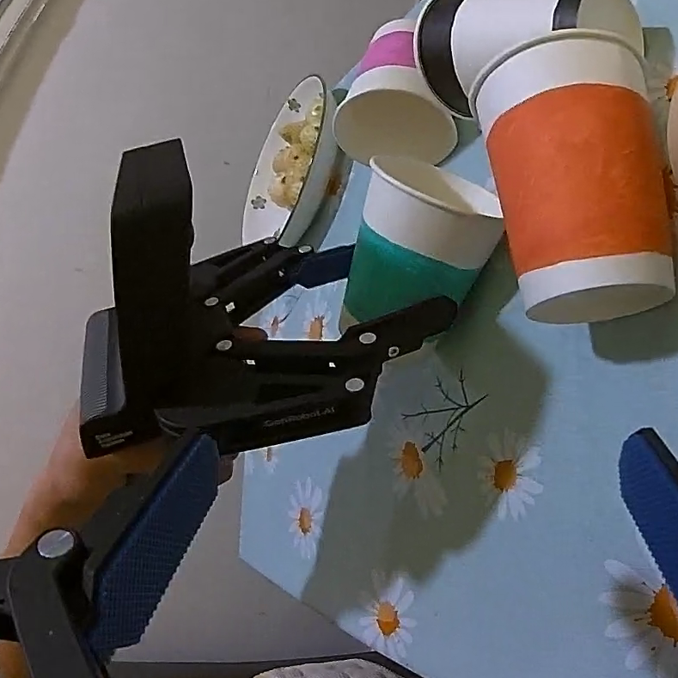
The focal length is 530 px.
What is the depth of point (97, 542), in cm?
7.0
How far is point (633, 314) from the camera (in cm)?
19.1
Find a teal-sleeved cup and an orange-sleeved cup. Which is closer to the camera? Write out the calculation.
Teal-sleeved cup: pixel (427, 234), depth ≈ 22.8 cm
Orange-sleeved cup: pixel (565, 118), depth ≈ 16.1 cm
Compare the depths: 16.1 < 22.8
Closer: orange-sleeved cup
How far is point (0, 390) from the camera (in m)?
0.575
